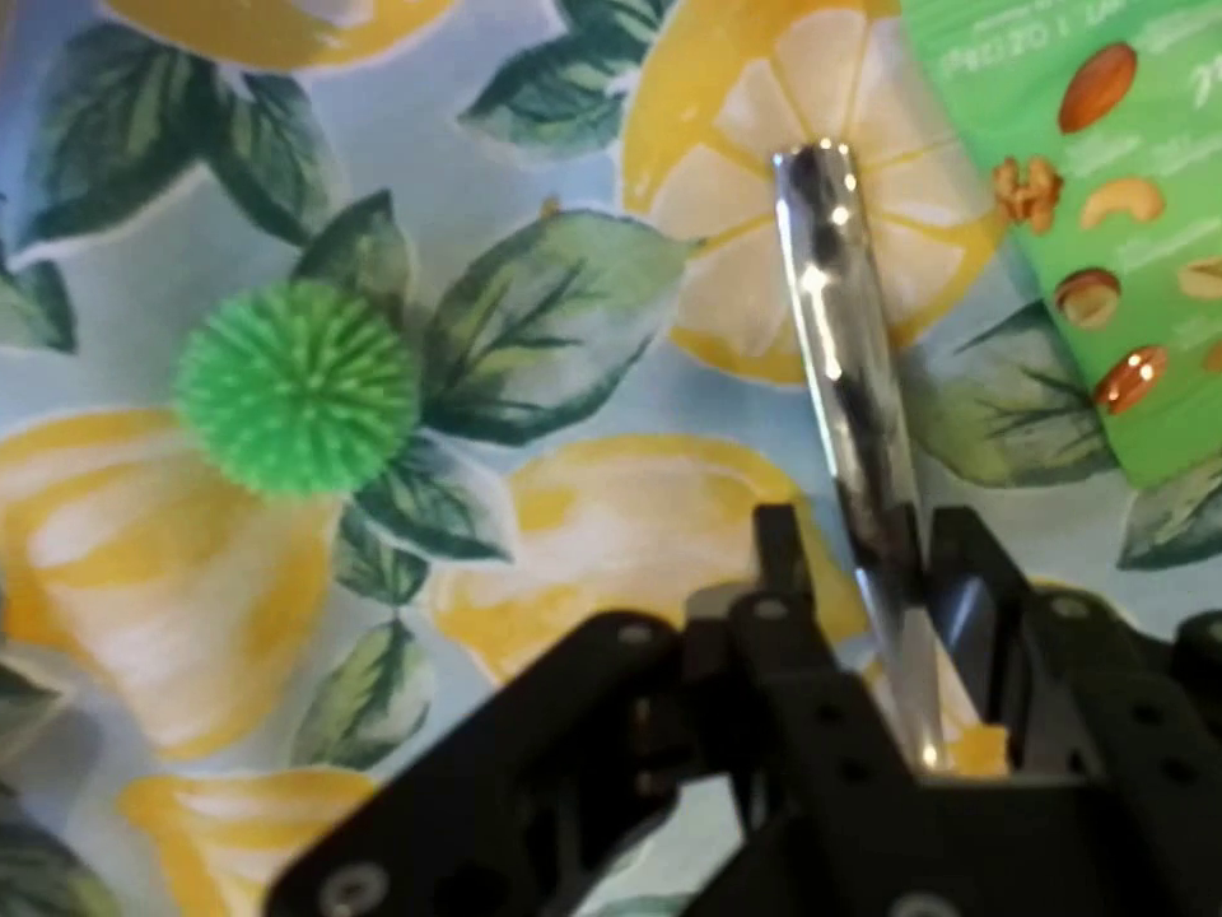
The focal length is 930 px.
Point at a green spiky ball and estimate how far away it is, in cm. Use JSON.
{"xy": [294, 390], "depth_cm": 16.6}
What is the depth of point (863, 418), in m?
0.17
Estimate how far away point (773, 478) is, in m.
0.18
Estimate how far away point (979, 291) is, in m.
0.17
